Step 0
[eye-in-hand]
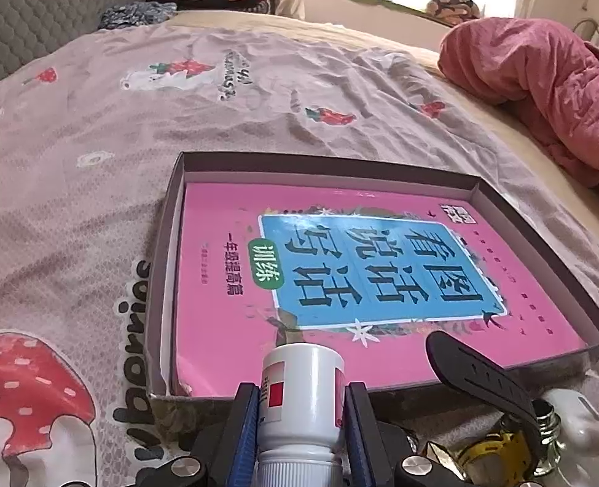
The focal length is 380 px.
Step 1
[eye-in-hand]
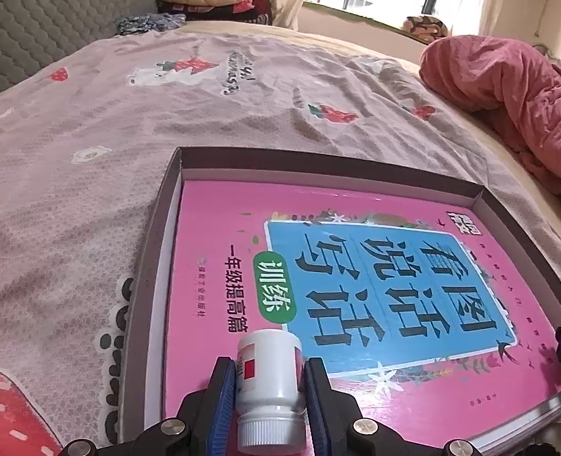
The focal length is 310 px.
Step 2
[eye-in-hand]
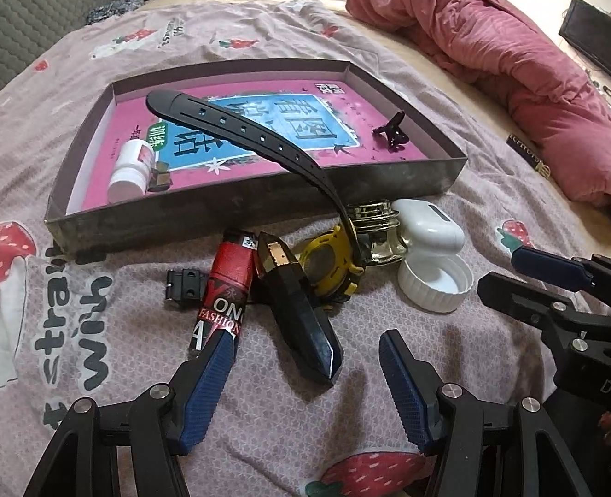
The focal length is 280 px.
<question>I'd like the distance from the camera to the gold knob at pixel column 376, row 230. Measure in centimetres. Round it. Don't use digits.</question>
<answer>Sixteen centimetres</answer>
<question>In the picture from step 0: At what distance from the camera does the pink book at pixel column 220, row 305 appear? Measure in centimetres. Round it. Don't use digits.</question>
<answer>Twenty-one centimetres</answer>
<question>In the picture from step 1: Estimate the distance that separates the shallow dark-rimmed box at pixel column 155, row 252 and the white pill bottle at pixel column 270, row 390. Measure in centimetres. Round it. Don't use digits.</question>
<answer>Nine centimetres</answer>
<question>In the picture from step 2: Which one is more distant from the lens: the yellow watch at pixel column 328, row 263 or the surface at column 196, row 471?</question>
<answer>The yellow watch at pixel column 328, row 263</answer>
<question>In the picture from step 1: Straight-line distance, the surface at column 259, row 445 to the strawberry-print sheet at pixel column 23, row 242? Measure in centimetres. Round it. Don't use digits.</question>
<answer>Nineteen centimetres</answer>
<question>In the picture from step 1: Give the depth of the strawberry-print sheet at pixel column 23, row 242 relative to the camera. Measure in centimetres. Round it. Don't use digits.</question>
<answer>Fifteen centimetres</answer>
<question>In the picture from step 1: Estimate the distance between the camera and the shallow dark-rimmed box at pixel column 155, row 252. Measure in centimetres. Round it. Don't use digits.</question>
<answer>Fifteen centimetres</answer>
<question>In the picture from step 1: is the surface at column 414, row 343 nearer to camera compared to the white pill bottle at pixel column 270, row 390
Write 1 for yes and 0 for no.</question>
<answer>0</answer>
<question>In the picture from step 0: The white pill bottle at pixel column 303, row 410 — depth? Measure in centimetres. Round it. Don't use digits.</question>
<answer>Ten centimetres</answer>
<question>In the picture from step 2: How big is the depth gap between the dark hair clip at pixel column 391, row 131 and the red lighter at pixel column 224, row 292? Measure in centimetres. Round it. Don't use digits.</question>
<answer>Nine centimetres</answer>
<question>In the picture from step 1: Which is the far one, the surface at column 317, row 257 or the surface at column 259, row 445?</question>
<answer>The surface at column 317, row 257</answer>
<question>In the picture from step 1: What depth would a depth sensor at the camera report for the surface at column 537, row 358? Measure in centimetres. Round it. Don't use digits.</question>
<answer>Sixteen centimetres</answer>
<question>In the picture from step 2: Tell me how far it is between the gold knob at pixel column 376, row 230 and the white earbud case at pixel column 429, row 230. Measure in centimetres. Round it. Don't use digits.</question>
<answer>Three centimetres</answer>
